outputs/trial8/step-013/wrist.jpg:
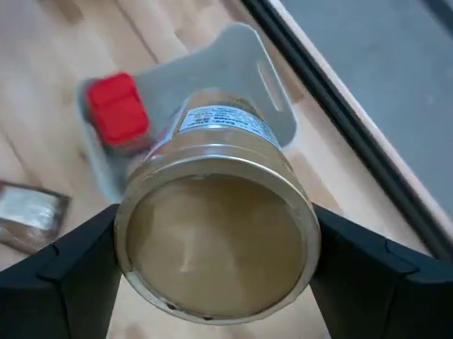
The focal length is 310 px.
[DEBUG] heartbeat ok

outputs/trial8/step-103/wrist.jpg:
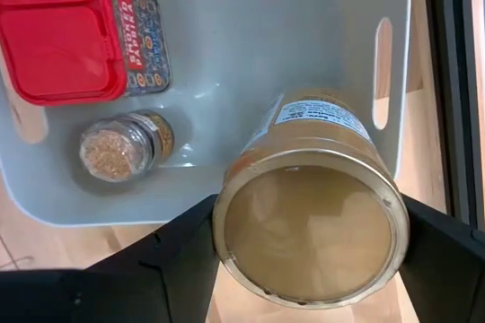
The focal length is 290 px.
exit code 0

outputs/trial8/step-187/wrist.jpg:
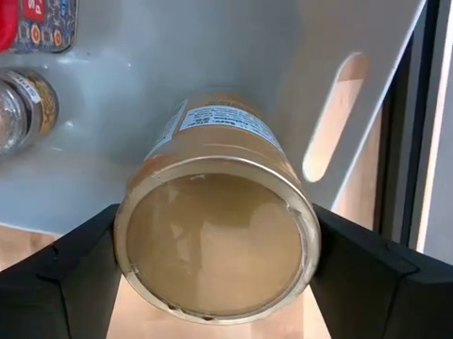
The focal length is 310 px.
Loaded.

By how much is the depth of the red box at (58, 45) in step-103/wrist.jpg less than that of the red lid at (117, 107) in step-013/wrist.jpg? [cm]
17.1 cm
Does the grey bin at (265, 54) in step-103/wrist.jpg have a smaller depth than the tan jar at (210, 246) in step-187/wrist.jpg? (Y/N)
N
